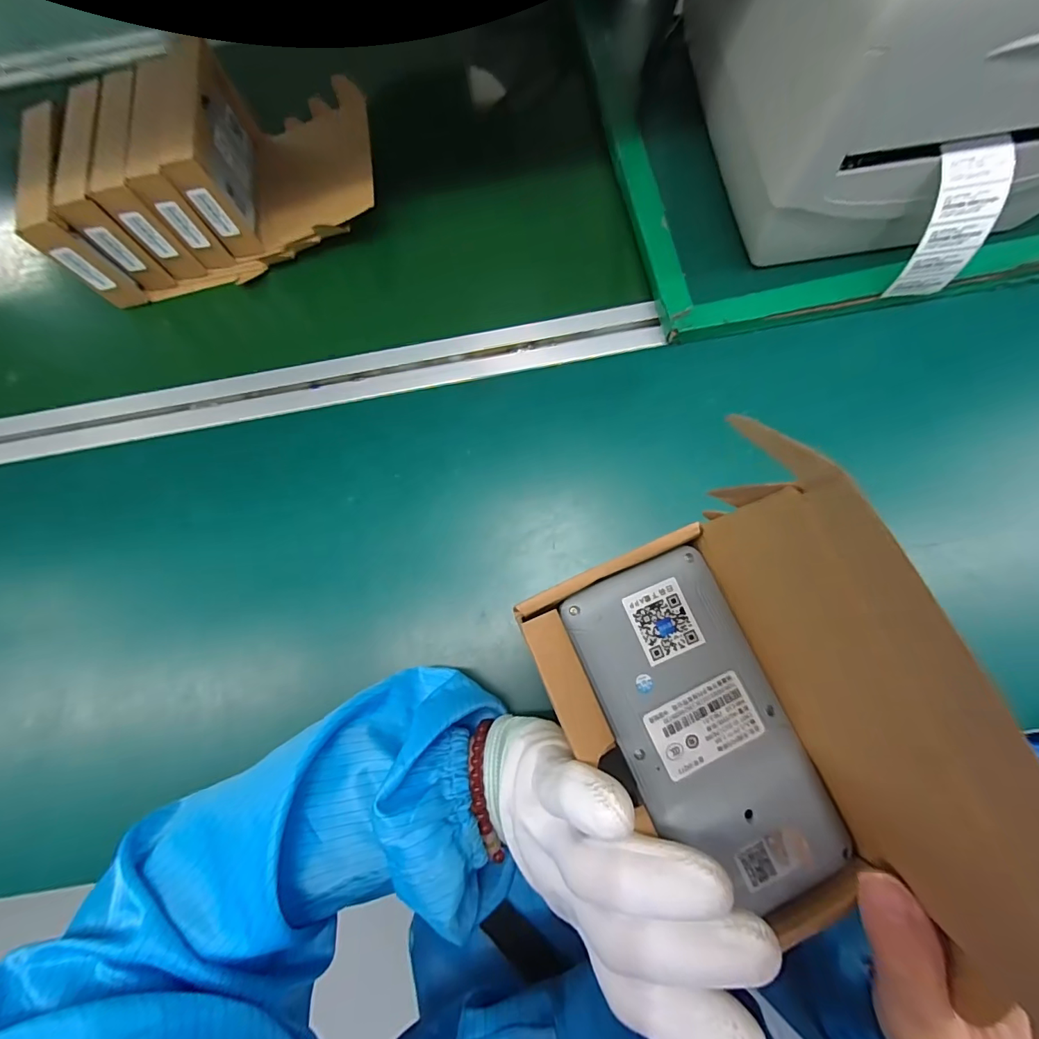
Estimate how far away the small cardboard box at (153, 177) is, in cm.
36.4
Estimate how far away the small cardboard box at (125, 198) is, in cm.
36.5
